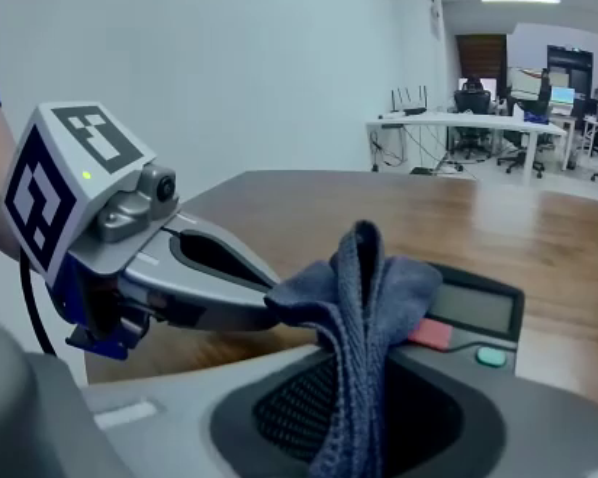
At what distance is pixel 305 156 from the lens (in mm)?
1088

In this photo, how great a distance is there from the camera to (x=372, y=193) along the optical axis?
0.383 metres

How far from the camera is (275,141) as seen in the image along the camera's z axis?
3.119ft

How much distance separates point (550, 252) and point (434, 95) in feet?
8.220

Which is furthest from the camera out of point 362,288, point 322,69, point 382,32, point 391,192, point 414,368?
point 382,32

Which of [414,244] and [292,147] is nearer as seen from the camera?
[414,244]

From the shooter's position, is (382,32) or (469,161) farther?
(469,161)

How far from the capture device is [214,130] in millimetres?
762

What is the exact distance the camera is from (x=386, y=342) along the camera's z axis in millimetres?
83

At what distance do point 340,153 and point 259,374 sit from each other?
1343mm

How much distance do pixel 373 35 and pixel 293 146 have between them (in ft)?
3.967

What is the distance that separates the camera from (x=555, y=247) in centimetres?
13.7

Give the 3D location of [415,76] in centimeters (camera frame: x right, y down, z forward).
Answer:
(105.9, -166.0, 165.2)

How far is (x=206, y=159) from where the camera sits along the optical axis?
30.40 inches

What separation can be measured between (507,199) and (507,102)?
8.622ft

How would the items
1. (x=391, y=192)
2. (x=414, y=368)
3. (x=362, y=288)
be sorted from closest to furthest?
(x=414, y=368) < (x=362, y=288) < (x=391, y=192)

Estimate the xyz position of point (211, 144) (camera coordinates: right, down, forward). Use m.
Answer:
(-0.329, -0.332, 0.771)

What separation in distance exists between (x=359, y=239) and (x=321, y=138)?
1166 mm

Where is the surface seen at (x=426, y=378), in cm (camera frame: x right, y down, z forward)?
(4.6, 5.5, 6.6)

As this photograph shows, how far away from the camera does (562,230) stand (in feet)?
0.483

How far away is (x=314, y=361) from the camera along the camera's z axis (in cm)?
8.1

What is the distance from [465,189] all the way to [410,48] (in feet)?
7.532

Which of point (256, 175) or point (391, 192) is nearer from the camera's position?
point (391, 192)
